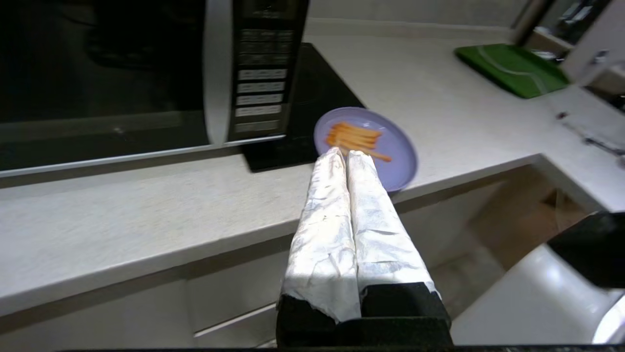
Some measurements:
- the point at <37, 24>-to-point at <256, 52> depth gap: 122 millimeters
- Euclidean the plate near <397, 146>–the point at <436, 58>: 559 millimeters
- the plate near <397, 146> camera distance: 617 millimeters
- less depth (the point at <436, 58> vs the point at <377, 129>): the point at <377, 129>
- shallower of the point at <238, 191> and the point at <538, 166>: the point at <238, 191>
